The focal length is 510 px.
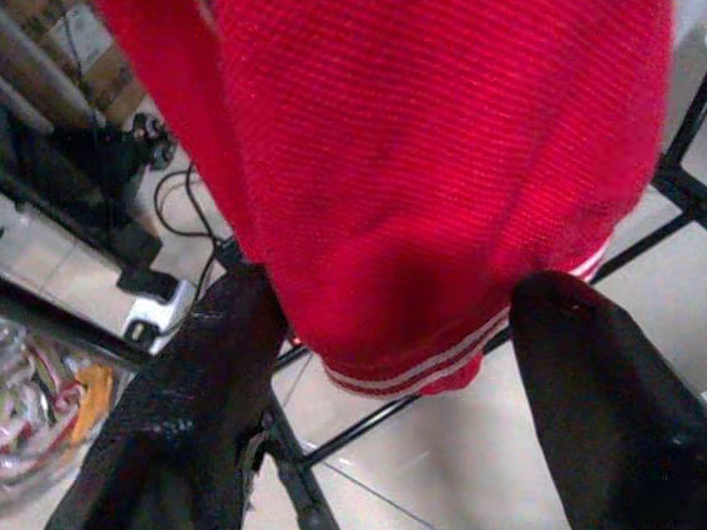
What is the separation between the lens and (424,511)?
2.153 feet

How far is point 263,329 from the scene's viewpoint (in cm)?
8.2

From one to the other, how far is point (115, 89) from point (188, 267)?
0.436 metres

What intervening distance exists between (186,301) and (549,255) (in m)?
0.819

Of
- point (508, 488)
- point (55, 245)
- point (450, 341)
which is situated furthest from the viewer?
point (55, 245)

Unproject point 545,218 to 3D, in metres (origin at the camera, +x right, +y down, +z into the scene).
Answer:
(0.032, -0.008, 0.084)

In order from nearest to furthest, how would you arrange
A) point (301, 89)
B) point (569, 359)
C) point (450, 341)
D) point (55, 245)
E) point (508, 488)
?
point (301, 89) → point (569, 359) → point (450, 341) → point (508, 488) → point (55, 245)

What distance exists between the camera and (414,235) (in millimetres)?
75

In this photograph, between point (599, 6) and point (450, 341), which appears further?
point (450, 341)

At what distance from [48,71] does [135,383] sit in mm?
995

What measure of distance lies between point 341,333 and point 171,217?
90.7 centimetres

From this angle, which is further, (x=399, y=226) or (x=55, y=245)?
(x=55, y=245)

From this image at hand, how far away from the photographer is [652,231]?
729 mm

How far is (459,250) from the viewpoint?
0.080m

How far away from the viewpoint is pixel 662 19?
0.064 m

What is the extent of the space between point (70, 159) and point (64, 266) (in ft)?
0.676

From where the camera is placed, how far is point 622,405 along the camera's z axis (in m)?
0.065

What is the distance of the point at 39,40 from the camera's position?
2.924ft

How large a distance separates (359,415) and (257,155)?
2.287 feet

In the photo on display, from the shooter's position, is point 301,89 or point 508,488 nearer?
point 301,89

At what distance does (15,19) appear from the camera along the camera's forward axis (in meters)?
0.857

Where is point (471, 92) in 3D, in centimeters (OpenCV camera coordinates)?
(1.5, -2.1, 6.1)

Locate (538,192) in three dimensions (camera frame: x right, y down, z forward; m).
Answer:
(0.029, -0.011, 0.079)
